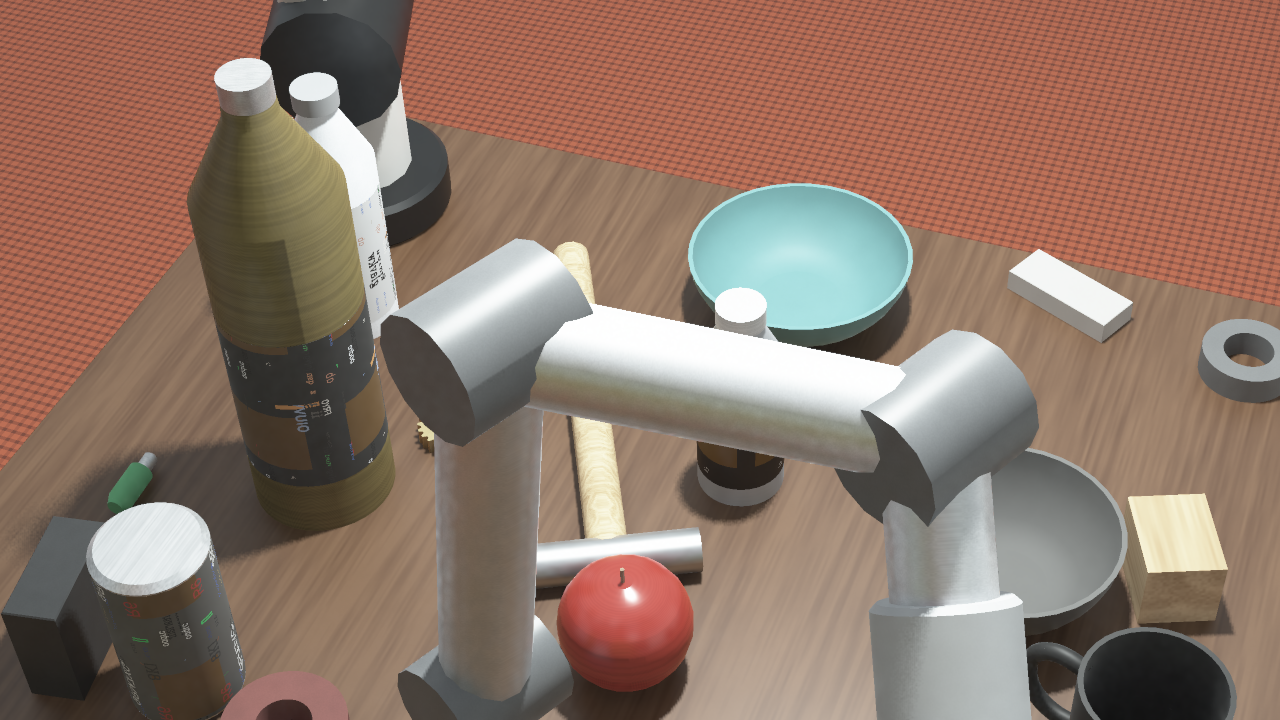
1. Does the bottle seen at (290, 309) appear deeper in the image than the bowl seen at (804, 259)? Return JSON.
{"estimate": false}
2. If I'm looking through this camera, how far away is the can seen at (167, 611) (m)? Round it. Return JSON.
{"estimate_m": 1.1}
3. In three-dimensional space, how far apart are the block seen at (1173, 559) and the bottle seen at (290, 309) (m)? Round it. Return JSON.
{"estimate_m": 0.5}
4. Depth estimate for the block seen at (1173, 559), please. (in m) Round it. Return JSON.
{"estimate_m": 1.2}
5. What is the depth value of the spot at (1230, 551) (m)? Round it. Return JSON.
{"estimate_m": 1.2}
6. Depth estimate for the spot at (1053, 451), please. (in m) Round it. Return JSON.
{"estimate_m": 1.3}
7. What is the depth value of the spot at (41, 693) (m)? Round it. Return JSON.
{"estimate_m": 1.2}
